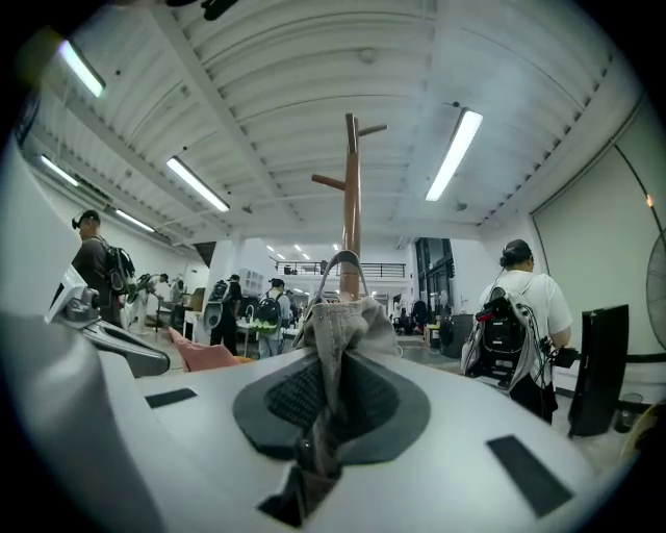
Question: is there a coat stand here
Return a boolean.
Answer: true

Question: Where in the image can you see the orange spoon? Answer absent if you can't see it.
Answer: absent

